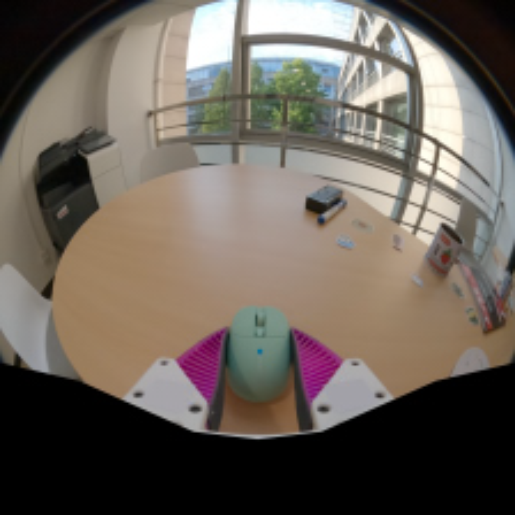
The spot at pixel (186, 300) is 0.000 m above the work surface.
